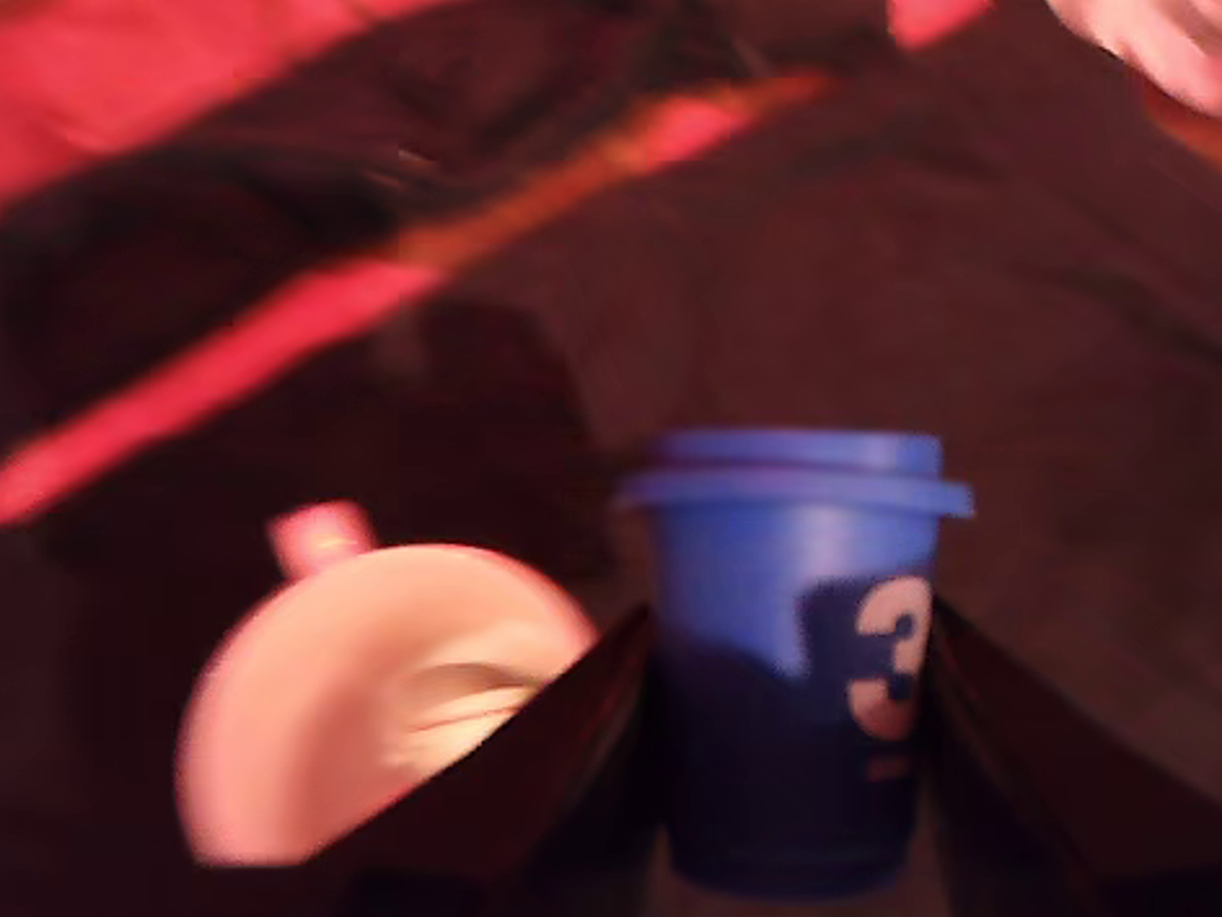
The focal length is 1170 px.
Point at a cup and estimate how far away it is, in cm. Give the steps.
Location: (796, 537)
Endpoints: (797, 431), (797, 897)
Span in the image = 897 - 431 = 466 px
True span ≈ 4.1 cm
Depth = focal length · true span / span in the image = 1170 · 4.1 / 466 = 10.3 cm
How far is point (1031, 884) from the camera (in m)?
0.084
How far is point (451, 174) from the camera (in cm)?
37.6
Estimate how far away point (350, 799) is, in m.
0.287
